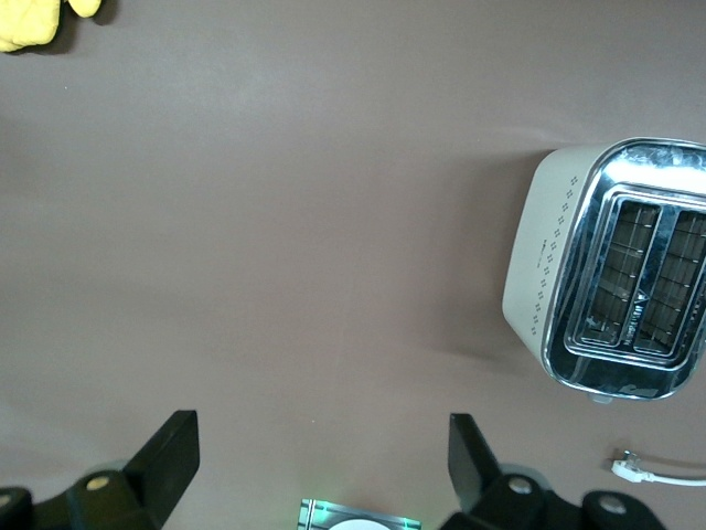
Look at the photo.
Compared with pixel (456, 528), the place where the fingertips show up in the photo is higher.
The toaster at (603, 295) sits 37.3 cm from the gripper's fingertips.
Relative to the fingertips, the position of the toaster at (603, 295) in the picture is higher.
